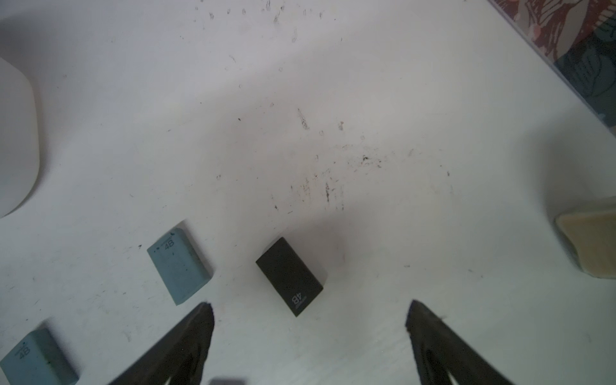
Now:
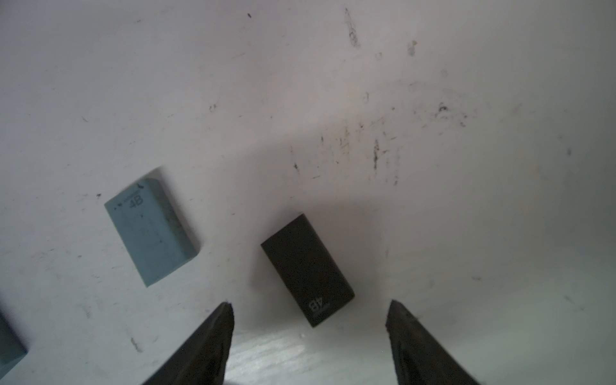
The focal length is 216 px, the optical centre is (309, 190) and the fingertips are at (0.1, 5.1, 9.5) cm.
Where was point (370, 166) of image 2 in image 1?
[325, 200]
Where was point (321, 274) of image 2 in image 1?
[298, 276]
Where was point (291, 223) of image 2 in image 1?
[274, 244]
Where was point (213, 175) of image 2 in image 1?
[220, 220]
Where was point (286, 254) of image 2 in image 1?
[273, 266]
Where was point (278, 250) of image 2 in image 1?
[267, 264]
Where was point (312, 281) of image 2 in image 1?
[293, 282]
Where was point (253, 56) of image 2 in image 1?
[243, 143]
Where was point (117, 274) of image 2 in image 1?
[152, 302]
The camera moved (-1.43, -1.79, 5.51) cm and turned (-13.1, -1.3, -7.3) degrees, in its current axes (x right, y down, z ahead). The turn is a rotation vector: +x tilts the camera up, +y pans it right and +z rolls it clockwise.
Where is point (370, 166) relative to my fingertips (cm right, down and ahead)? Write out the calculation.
In image 1: (325, 200)
Lens distortion: small
With the camera's turn undone = (325, 200) rotated by (13.1, 1.3, 7.3) degrees = (332, 153)
Disparity in x = 332 - 370 = -38 px
Pixels from centre = 332 - 309 = 23 px
Depth = (focal length * move right - pixels from centre * move ahead) / disparity = (216 * (-1.43) - 23 * 5.51) / (-38) = (-308.88 - 126.73) / (-38) = -435.61 / (-38) = 11.5 cm
Right of the camera = (x - centre x) * depth / focal length = (370 - 309) * 11.5 / 216 = 3.2 cm
Down from the camera = (y - centre y) * depth / focal length = (166 - 190) * 11.5 / 216 = -1.3 cm
From the fingertips = (right, down, depth) - fingertips = (3.2, -1.3, 11.5) - (0.1, 5.1, 9.5) = (3.1, -6.4, 2.0) cm
Between the fingers? no
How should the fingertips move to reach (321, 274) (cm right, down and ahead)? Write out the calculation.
In image 1: (298, 276)
Lens distortion: small
With the camera's turn undone = (298, 276) rotated by (13.1, 1.3, 7.3) degrees = (296, 221)
Disparity in y = 221 - 274 = -53 px
Pixels from centre = 221 - 190 = 31 px
Depth = (focal length * move down - pixels from centre * move ahead) / disparity = (216 * (-1.79) - 31 * 5.51) / (-53) = (-386.64 - 170.81) / (-53) = -557.45 / (-53) = 10.5 cm
Right of the camera ~ 0.6 cm
Down from the camera ~ 3.8 cm
From the fingertips = (right, down, depth) - fingertips = (0.6, 3.8, 10.5) - (0.1, 5.1, 9.5) = (0.5, -1.3, 1.0) cm
Between the fingers? maybe
